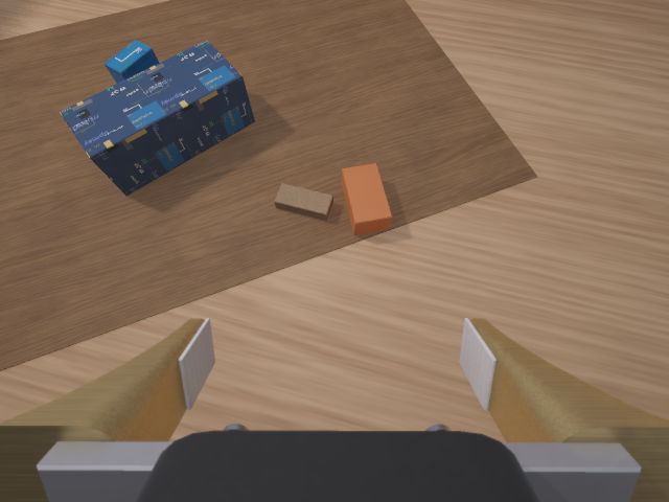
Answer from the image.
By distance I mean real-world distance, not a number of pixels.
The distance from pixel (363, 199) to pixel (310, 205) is 5.3 cm.
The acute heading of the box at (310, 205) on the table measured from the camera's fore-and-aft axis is 74 deg.
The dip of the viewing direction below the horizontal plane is 66 deg.
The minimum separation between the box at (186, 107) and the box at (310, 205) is 9.7 cm.
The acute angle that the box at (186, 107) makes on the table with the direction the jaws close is 39 deg.
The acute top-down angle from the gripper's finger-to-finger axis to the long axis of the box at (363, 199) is 79 deg.
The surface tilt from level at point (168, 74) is 0 deg.
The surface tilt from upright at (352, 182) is 89 deg.
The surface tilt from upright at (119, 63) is 90 deg.
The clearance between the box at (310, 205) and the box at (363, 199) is 1.3 cm.
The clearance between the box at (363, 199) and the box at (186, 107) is 13.1 cm.
